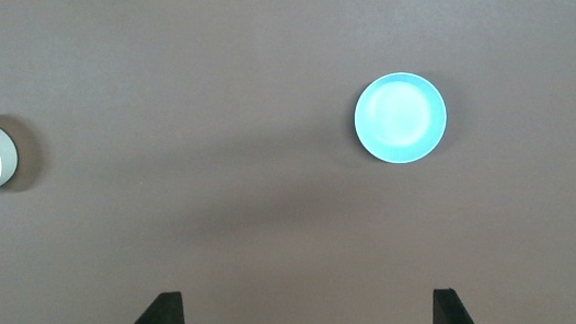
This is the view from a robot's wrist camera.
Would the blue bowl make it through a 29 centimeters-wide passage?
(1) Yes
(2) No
1
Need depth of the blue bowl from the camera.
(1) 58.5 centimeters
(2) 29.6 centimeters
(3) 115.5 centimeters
1
